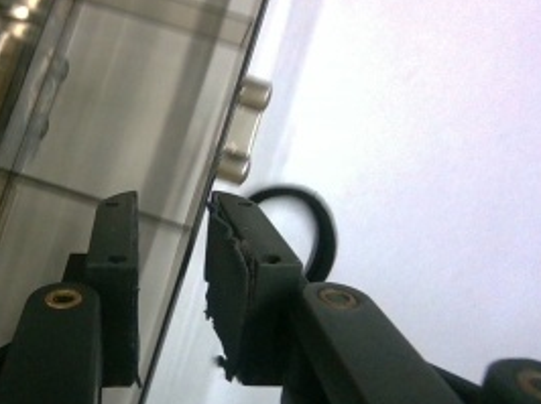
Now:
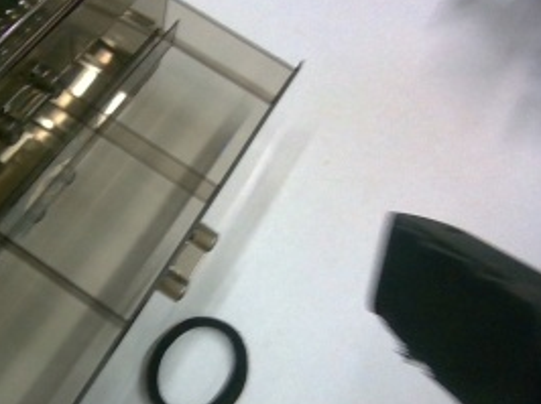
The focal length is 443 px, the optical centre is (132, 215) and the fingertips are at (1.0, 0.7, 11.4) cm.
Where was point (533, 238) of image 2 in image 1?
out of view
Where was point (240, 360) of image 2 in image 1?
[322, 228]
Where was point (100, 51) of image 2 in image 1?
out of view
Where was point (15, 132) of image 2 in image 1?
out of view
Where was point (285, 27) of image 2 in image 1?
out of view
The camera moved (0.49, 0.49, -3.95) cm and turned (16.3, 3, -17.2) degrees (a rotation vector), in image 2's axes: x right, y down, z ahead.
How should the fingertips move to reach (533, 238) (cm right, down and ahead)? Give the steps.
Same point in image 1: out of view, so can't triangulate
Depth by eye ≈ 25.0 cm
Right of the camera ≈ 22.9 cm
Down from the camera ≈ 1.3 cm
Offset = (right, down, depth) - fingertips = (22.9, 1.3, 25.0) - (1.0, 0.7, 11.4) = (21.9, 0.6, 13.6) cm
Is that point where the fingertips would close? no
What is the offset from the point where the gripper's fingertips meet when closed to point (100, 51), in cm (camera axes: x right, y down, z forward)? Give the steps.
Same point in image 1: out of view, so can't triangulate
Depth by eye ≈ 20.3 cm
Right of the camera = (x - centre x) × depth / focal length = (100 - 132) × 20.3 / 443 = -1.5 cm
Down from the camera = (y - centre y) × depth / focal length = (51 - 215) × 20.3 / 443 = -7.5 cm
Offset = (right, down, depth) - fingertips = (-1.5, -7.5, 20.3) - (1.0, 0.7, 11.4) = (-2.5, -8.2, 8.9) cm
Is that point where the fingertips would close? no
